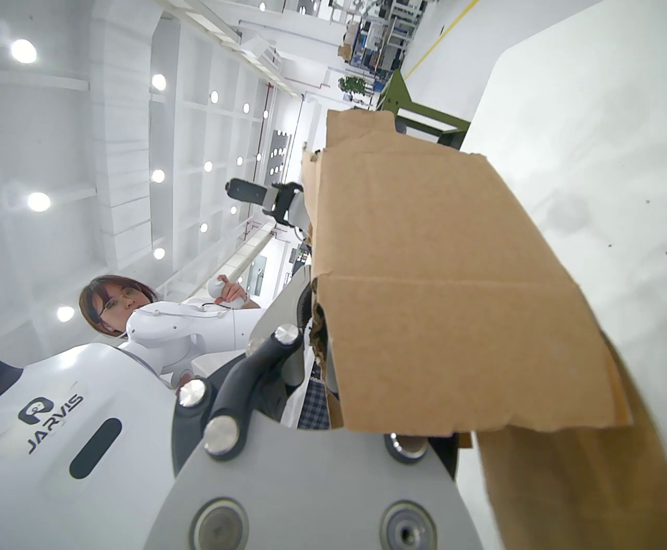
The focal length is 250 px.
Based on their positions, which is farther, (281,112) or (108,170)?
(281,112)

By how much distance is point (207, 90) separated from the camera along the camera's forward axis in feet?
15.702

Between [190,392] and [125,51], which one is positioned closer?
[190,392]

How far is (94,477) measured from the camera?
24.0cm

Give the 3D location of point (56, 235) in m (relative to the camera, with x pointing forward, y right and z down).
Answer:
(3.230, -3.773, -0.431)

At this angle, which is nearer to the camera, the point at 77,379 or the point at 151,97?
the point at 77,379

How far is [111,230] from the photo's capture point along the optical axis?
3.864 metres

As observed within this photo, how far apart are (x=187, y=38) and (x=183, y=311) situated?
5769 mm

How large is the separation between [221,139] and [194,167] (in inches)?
46.09

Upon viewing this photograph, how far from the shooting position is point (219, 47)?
4.755 meters

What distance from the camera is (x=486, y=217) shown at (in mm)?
83

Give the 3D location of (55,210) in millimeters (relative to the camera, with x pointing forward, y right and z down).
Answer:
(3160, -3723, -762)

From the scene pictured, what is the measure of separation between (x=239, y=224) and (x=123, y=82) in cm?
384.8

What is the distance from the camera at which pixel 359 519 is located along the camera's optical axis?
0.042m

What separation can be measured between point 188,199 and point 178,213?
0.404 metres

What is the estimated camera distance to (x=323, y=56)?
514.3 cm

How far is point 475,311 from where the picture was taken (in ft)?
0.204

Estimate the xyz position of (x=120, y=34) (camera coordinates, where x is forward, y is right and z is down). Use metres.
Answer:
(3.108, -2.892, -3.278)

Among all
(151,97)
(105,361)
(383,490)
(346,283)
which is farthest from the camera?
(151,97)

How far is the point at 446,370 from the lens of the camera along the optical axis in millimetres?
55

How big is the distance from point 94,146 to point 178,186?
4.681ft

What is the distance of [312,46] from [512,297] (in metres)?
6.904

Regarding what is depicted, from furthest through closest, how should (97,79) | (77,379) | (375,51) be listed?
(375,51) > (97,79) > (77,379)
